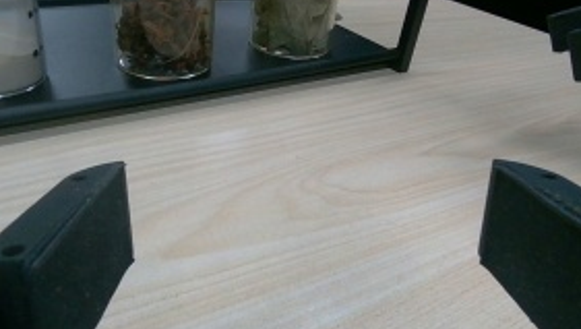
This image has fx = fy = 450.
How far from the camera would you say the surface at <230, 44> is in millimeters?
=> Roughly 344 mm from the viewpoint.
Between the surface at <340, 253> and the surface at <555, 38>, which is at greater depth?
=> The surface at <555, 38> is the farther one.
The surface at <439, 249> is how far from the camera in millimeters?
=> Depth: 195 mm.
